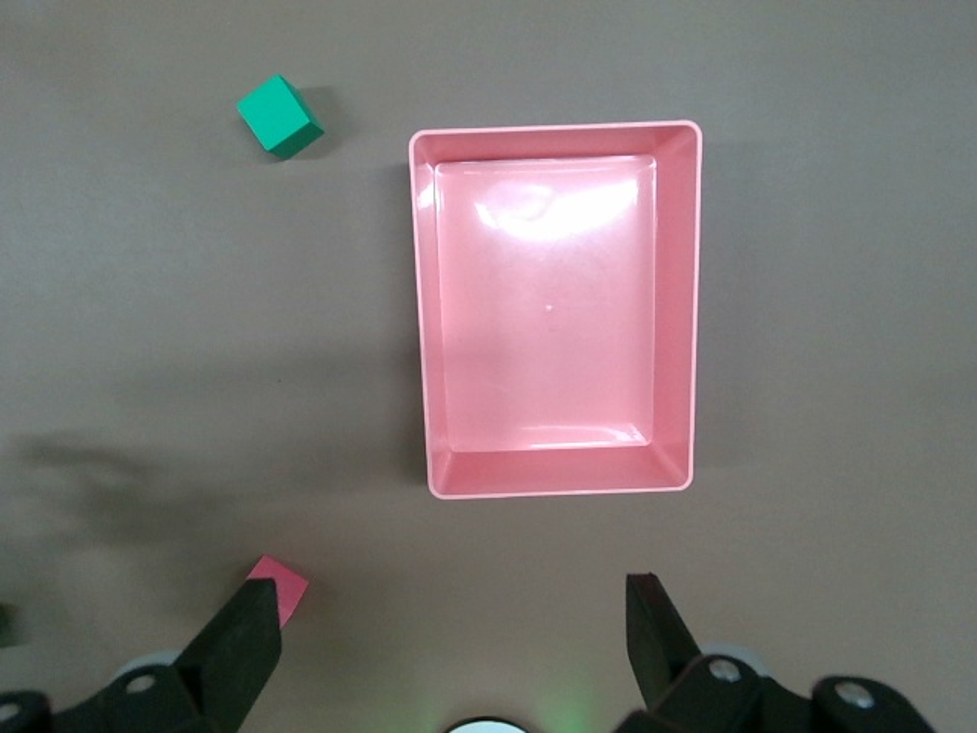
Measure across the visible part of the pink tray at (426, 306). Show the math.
Actual size ~ 32.6 cm
Edge pixels: (554, 127), (568, 494)
Size in the image = sqrt((568 - 554)**2 + (494 - 127)**2) = 367 px
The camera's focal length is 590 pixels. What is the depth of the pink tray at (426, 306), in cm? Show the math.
Depth = focal length * actual size / size in the image = 590 * 32.6 / 367 = 52.4 cm
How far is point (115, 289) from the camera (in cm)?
60.6
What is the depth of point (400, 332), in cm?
61.4
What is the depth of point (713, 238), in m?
0.59
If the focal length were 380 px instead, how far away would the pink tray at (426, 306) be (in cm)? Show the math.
Depth = focal length * actual size / size in the image = 380 * 32.6 / 367 = 33.8 cm
